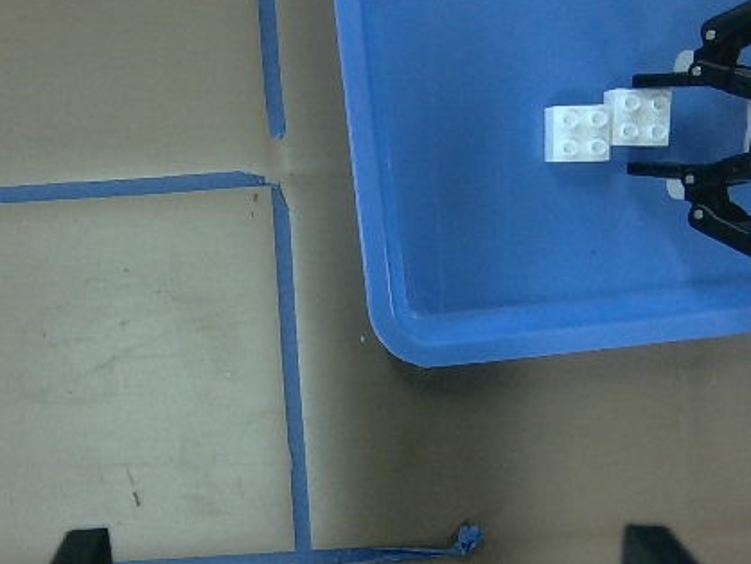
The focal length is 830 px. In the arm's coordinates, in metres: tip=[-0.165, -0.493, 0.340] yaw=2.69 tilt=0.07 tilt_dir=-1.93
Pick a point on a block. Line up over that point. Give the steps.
Block: pixel (575, 126)
Going straight down, the gripper lands at: (335, 304)
Gap right in the picture ~ 0.139 m
Gap up in the picture ~ 0.103 m
Picture right, in the arm's axes = (cos(yaw), sin(yaw)) = (cos(2.69), sin(2.69)) = (-0.900, 0.436)
Picture up, in the arm's axes = (-sin(yaw), cos(yaw)) = (-0.436, -0.900)
Move = gap right * picture right + gap up * picture up = 0.139 * (-0.900, 0.436) + 0.103 * (-0.436, -0.900) = (-0.170, -0.032) m
Target = tip + move = (-0.165, -0.493) + (-0.170, -0.032) = (-0.335, -0.525) m
Distance to move = sqrt((-0.170)**2 + (-0.032)**2) = 0.173 m
Lined up before moving (within 0.02 m)? 0.173 >= 0.02, so no
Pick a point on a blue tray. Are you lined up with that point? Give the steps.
Blue tray: pixel (494, 0)
Going straight down, the gripper lands at: (335, 304)
Gap right in the picture ~ 0.097 m
Gap up in the picture ~ 0.178 m
Picture right, in the arm's axes = (cos(yaw), sin(yaw)) = (cos(2.69), sin(2.69)) = (-0.900, 0.436)
Picture up, in the arm's axes = (-sin(yaw), cos(yaw)) = (-0.436, -0.900)
Move = gap right * picture right + gap up * picture up = 0.097 * (-0.900, 0.436) + 0.178 * (-0.436, -0.900) = (-0.165, -0.118) m
Target = tip + move = (-0.165, -0.493) + (-0.165, -0.118) = (-0.330, -0.611) m
Distance to move = sqrt((-0.165)**2 + (-0.118)**2) = 0.203 m
Lined up (within 0.02 m)? 0.203 >= 0.02, so no
